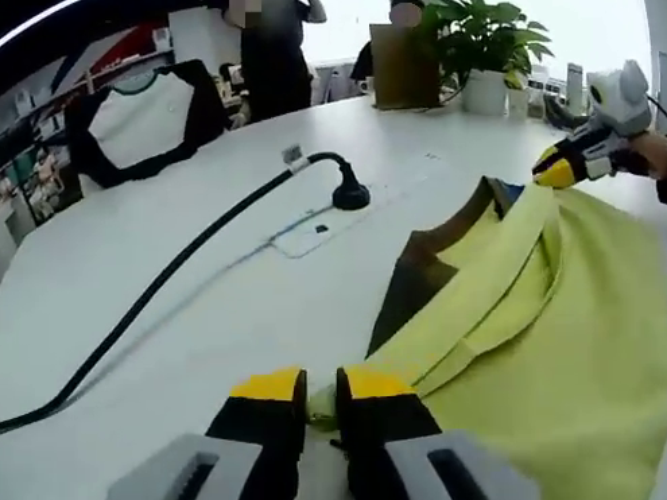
<question>Report the depth value at point [103, 109].</question>
<answer>19.7 inches</answer>
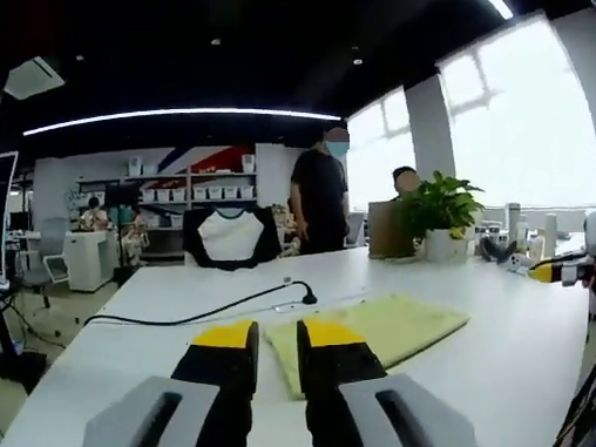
<question>Report the depth value at point [307, 332].</question>
<answer>4.0 inches</answer>
